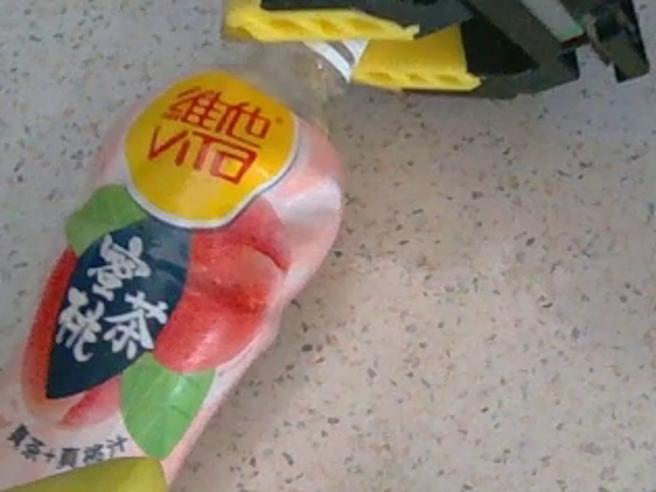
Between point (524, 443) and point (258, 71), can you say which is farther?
point (524, 443)

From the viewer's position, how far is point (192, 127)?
21.6cm

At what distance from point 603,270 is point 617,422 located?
50 mm

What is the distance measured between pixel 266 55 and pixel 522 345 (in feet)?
0.402

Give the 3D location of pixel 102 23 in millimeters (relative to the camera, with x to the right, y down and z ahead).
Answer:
(-84, -83, 306)

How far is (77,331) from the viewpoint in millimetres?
208

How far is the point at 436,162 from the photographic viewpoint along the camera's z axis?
281mm

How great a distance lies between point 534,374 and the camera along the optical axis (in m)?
0.258

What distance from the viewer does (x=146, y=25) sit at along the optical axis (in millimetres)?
305

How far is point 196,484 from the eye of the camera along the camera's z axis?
0.842 feet

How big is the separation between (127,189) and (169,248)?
20 mm

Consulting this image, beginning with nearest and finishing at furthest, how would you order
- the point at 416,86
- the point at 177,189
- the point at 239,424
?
the point at 177,189
the point at 416,86
the point at 239,424

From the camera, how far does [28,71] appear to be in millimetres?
302

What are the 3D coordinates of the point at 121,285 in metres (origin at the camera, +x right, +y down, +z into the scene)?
(-0.051, 0.010, 0.209)

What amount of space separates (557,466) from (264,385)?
3.77 inches

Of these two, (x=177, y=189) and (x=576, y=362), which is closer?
(x=177, y=189)

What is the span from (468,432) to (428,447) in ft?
0.043

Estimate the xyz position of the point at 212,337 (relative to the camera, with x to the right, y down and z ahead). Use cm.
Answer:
(-2.9, 2.3, 21.3)

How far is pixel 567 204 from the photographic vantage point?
27.4cm

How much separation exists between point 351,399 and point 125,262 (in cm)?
8.9

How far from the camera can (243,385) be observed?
0.264 m

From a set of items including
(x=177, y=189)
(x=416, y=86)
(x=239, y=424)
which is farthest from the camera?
(x=239, y=424)
